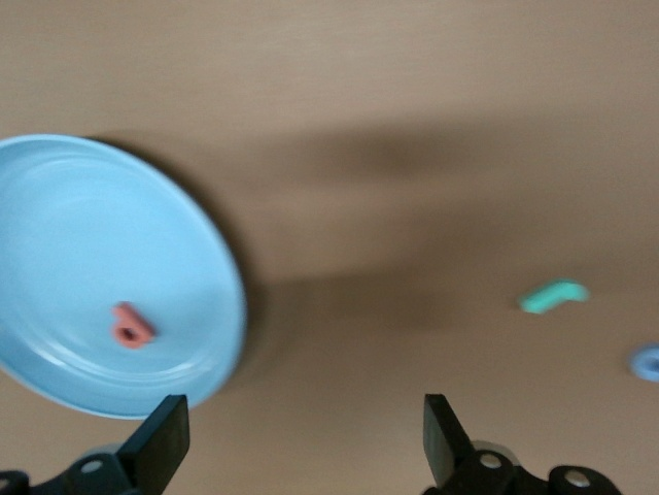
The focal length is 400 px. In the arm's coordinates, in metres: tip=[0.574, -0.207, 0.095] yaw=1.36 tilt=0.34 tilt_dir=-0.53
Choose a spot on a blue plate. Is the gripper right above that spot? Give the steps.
Blue plate: at (62, 227)
Where the gripper would land: (333, 284)
Gap right in the picture ≈ -0.174 m
Gap up in the picture ≈ 0.039 m
Picture right, in the arm's axes = (cos(yaw), sin(yaw)) = (cos(1.36), sin(1.36)) = (0.209, 0.978)
Picture up, in the arm's axes = (-sin(yaw), cos(yaw)) = (-0.978, 0.209)
Move = gap right × picture right + gap up × picture up = -0.174 × (0.209, 0.978) + 0.039 × (-0.978, 0.209) = (-0.075, -0.162) m
Target = tip + move = (0.574, -0.207) + (-0.075, -0.162) = (0.499, -0.369) m
Length of the move = √((-0.075)² + (-0.162)²) = 0.179 m
Lined up (within 0.02 m)? 0.179 ≥ 0.02, so no
